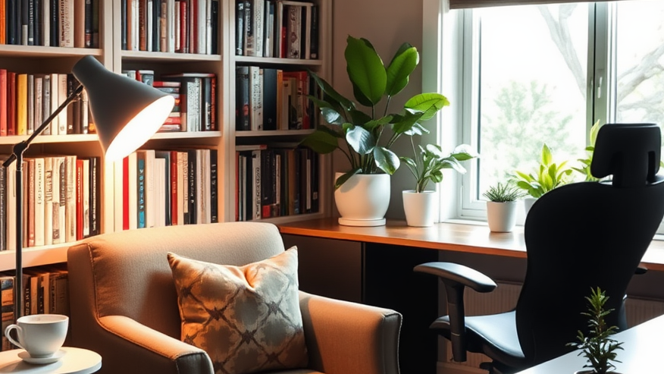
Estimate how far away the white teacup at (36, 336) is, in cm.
257.2
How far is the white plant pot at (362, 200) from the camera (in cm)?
385.9
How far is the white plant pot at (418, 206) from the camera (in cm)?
389.8
